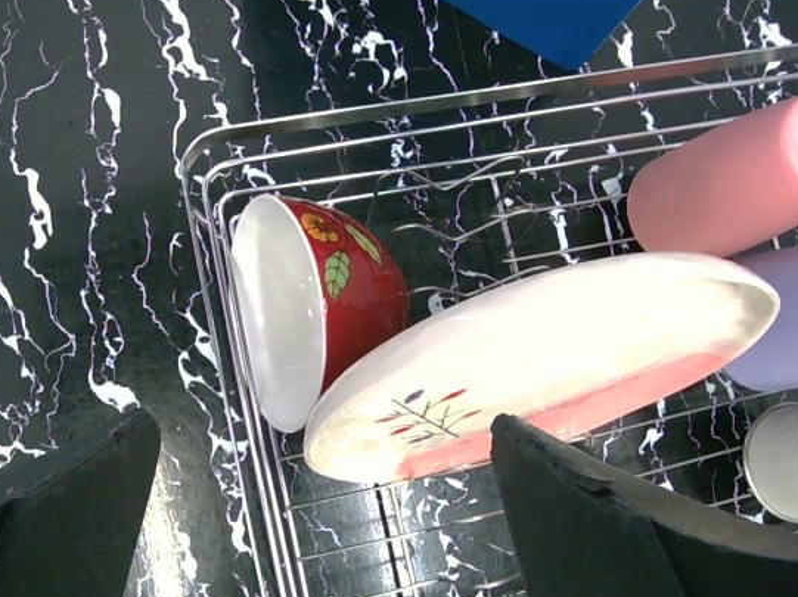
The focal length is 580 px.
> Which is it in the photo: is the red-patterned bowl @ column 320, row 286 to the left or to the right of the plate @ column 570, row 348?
left
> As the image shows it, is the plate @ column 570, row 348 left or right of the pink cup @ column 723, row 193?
left
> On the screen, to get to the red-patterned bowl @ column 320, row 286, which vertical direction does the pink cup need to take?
down
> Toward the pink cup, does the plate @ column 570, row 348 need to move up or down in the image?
up
